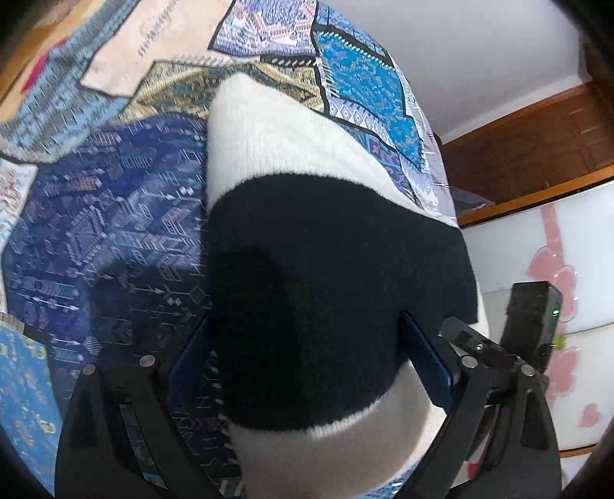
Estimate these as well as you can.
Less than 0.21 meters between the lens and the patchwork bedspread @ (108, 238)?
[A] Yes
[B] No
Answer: A
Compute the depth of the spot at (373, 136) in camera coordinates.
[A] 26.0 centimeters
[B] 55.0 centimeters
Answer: A
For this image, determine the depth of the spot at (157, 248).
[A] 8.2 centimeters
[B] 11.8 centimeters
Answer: B
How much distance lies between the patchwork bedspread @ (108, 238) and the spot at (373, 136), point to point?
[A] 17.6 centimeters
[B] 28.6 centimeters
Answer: B
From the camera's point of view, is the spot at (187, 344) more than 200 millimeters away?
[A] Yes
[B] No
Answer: B
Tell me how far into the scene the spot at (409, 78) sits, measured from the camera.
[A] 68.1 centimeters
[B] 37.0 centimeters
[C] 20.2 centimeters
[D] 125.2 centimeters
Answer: D
